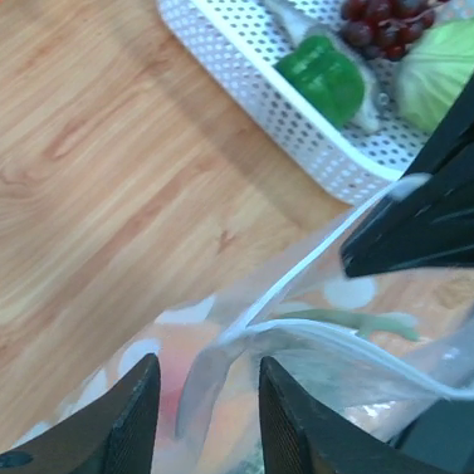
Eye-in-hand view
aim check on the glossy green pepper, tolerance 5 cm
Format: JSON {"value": false}
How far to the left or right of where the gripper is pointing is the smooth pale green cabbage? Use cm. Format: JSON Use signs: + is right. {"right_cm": 18.9}
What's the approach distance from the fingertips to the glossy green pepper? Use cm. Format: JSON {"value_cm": 28.3}
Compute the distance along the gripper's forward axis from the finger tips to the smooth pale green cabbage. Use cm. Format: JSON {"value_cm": 33.3}
